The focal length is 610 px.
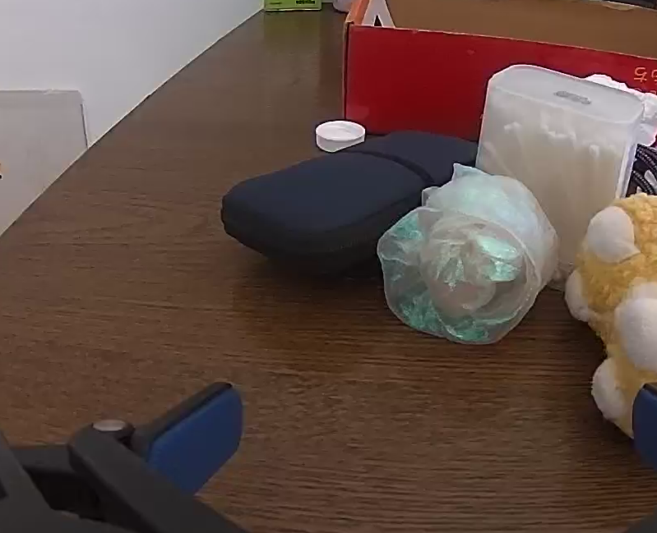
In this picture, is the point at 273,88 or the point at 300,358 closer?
the point at 300,358

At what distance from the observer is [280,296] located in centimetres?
25.3

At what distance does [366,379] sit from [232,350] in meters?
0.052

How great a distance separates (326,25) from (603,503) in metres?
0.605

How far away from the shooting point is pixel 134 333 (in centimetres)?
23.5

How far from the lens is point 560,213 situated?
0.233 meters

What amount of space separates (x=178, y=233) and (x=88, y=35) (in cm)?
75.4

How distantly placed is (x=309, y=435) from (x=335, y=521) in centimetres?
3.4

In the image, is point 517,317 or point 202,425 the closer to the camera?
point 202,425

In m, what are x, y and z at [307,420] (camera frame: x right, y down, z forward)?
(-0.008, 0.051, 0.199)

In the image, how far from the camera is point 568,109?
21.4 cm

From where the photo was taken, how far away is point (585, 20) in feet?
1.706

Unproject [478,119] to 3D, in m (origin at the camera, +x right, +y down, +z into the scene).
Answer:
(0.093, -0.093, 0.371)

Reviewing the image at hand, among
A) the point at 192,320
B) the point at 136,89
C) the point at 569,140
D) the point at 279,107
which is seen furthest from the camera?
the point at 136,89

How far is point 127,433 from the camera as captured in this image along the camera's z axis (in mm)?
101

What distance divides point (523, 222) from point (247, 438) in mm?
118

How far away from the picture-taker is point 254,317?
24.3cm

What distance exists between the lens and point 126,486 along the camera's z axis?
0.263ft

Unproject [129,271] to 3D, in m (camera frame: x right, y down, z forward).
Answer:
(-0.090, 0.003, 0.268)

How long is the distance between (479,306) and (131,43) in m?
0.843

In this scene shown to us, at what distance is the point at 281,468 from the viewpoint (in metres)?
0.183

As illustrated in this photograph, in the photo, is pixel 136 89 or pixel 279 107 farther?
pixel 136 89

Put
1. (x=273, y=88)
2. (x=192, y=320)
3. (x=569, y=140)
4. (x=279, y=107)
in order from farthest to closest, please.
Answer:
1. (x=273, y=88)
2. (x=279, y=107)
3. (x=192, y=320)
4. (x=569, y=140)
